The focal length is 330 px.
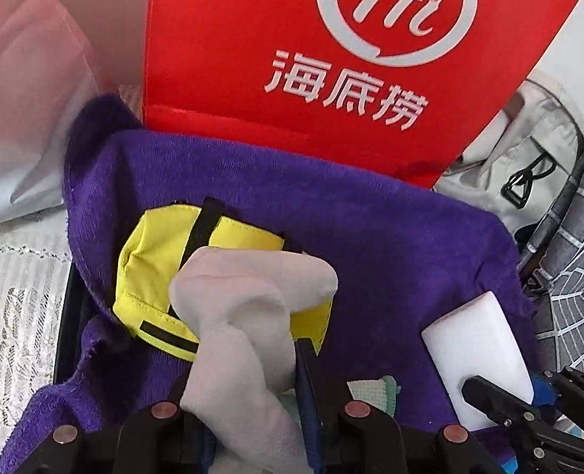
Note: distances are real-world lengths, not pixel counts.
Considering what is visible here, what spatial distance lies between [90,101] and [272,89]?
0.105m

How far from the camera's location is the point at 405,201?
0.775 feet

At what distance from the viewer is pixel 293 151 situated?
0.206 metres

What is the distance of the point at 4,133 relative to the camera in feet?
0.328

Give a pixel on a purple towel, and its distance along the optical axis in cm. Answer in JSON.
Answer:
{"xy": [370, 241], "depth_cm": 23.0}

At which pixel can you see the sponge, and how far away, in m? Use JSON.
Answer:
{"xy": [477, 348], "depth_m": 0.166}

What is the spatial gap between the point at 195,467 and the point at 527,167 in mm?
329

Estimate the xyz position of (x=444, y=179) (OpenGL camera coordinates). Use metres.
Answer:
(0.154, 0.060, -0.302)

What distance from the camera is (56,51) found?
0.362 ft

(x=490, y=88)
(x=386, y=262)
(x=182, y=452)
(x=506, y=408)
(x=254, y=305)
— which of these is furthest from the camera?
(x=386, y=262)

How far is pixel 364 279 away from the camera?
21.4 cm

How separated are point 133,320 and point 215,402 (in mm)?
72

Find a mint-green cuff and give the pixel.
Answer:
(373, 397)

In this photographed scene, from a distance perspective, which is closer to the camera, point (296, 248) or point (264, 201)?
point (296, 248)

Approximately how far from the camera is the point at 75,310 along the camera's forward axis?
4.50 inches

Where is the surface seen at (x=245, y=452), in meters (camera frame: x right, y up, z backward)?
(-0.012, -0.059, -0.075)

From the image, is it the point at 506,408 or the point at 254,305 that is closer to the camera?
the point at 254,305

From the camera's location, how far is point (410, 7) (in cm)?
12.4

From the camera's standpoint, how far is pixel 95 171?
0.491 ft

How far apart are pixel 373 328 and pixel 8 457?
20.7 cm
